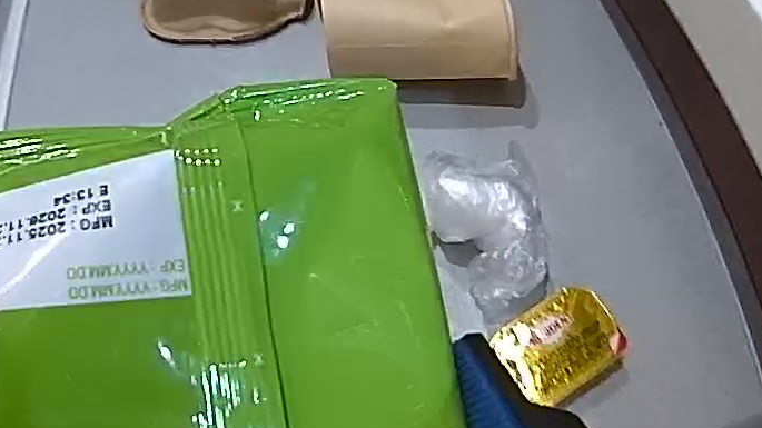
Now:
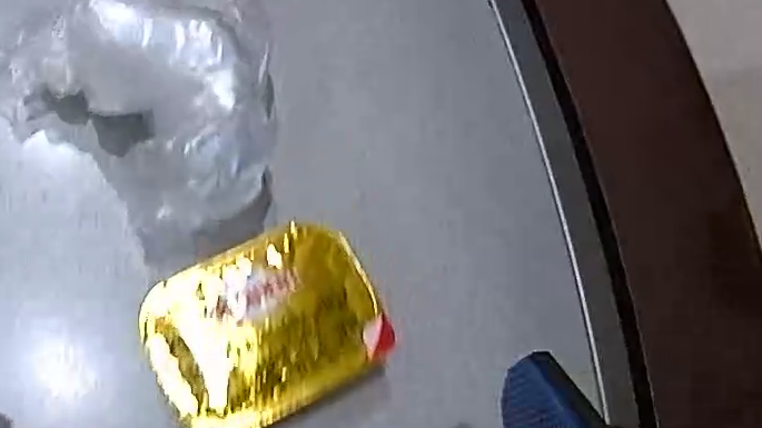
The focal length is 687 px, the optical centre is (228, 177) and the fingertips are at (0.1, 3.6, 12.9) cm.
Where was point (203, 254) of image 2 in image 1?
[518, 312]
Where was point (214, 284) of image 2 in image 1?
[527, 327]
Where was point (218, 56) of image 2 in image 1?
[513, 202]
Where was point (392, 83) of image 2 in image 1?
[609, 192]
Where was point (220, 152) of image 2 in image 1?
[523, 255]
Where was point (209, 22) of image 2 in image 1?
[504, 183]
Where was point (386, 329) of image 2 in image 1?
[622, 338]
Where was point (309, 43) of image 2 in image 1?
[556, 177]
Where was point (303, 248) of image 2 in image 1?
[572, 300]
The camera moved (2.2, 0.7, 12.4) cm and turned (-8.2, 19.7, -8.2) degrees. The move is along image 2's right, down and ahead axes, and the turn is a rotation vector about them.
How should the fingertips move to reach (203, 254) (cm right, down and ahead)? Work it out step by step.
Match in image 1: (518, 312)
Lens distortion: too large to triangulate
Depth ≈ 15.8 cm
Right of the camera = (x - centre x) · depth / focal length = (203 - 228) · 15.8 / 687 = -0.6 cm
Down from the camera = (y - centre y) · depth / focal length = (254 - 177) · 15.8 / 687 = 1.8 cm
From the fingertips = (right, down, depth) - fingertips = (-0.6, 1.8, 15.8) - (0.1, 3.6, 12.9) = (-0.7, -1.8, 2.9) cm
Between the fingers? no
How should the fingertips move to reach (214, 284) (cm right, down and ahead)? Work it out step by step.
Match in image 1: (527, 327)
Lens distortion: too large to triangulate
Depth ≈ 13.9 cm
Right of the camera = (x - centre x) · depth / focal length = (214 - 228) · 13.9 / 687 = -0.3 cm
Down from the camera = (y - centre y) · depth / focal length = (284 - 177) · 13.9 / 687 = 2.2 cm
From the fingertips = (right, down, depth) - fingertips = (-0.3, 2.2, 13.9) - (0.1, 3.6, 12.9) = (-0.4, -1.4, 1.0) cm
Between the fingers? maybe
